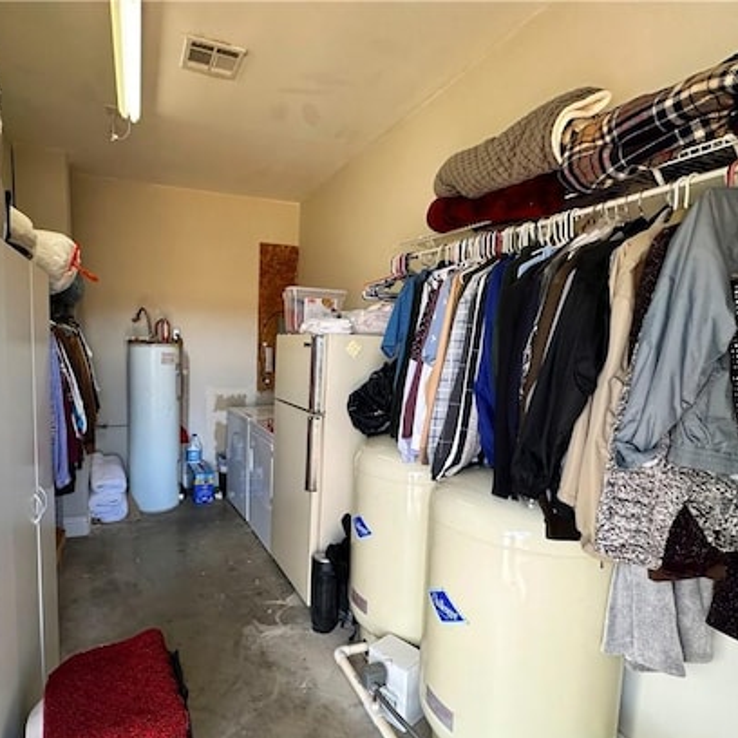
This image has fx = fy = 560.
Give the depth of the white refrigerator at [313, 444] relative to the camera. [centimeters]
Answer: 296.0cm
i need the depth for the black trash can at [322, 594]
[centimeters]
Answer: 292.1cm
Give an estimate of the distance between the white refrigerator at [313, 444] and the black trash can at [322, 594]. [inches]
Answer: 30.7in
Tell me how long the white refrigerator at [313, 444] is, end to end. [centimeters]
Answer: 142.9cm
